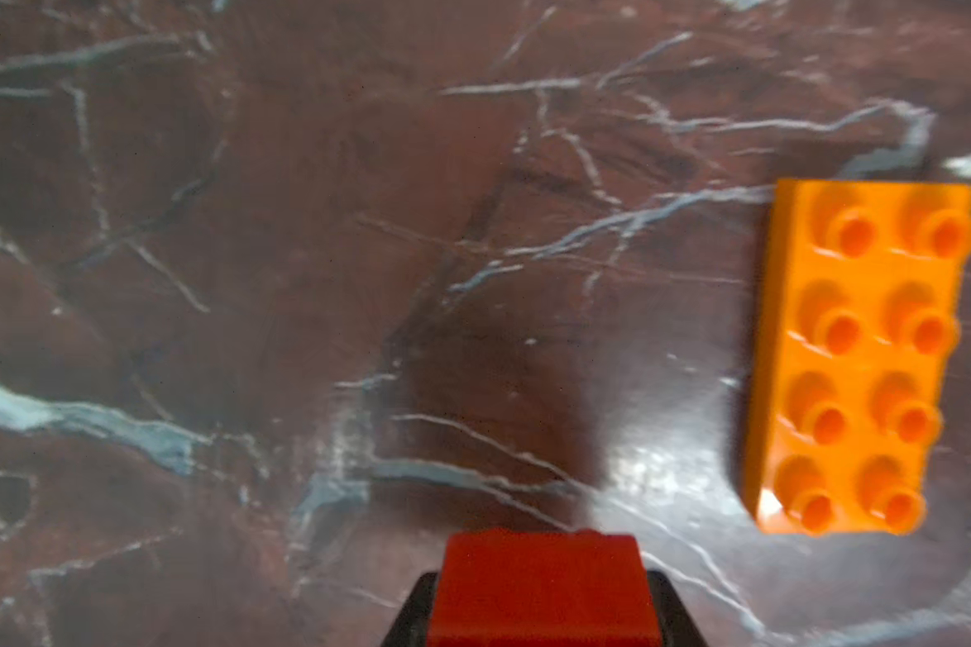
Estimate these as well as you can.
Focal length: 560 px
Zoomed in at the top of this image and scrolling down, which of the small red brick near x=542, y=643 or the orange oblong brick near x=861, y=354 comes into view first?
the orange oblong brick
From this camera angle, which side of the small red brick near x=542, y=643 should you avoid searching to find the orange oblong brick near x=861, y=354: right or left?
left
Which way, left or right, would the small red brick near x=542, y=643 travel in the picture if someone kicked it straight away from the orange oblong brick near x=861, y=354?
left
